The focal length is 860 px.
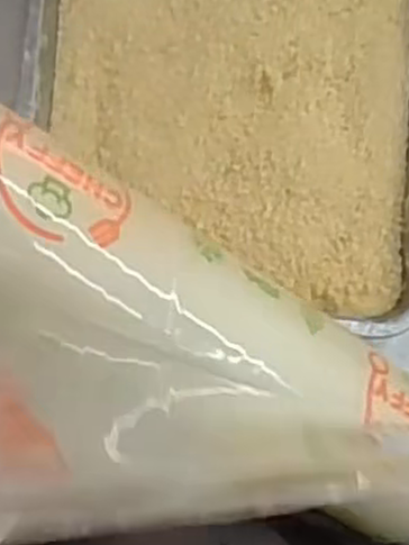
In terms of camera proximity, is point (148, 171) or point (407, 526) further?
point (148, 171)

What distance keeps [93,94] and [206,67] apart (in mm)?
82

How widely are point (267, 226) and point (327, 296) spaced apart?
64mm

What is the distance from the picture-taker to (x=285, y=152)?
2.016 ft

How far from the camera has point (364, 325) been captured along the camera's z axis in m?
0.586

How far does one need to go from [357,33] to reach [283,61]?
5.9 cm

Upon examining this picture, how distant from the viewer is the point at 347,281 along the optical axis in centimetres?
60.8

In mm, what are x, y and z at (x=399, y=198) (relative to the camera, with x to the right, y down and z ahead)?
(139, -53, 618)

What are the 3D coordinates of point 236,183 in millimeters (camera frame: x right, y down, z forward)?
(23, -62, 611)

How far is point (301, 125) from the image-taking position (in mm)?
619

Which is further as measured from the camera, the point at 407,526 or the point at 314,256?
the point at 314,256

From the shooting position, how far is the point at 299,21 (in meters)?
0.625

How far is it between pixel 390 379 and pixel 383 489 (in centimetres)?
5.8

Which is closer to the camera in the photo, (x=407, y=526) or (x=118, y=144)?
(x=407, y=526)

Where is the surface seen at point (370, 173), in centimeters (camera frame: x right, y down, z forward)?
(11.8, -7.0, 61.9)

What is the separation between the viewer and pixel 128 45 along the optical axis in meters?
0.622

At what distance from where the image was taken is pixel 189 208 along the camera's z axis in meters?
0.609

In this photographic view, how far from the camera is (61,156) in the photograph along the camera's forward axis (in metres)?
0.395

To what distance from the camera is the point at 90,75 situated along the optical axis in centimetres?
62.1

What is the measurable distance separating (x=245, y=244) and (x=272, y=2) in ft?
0.573

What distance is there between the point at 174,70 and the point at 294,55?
0.086m
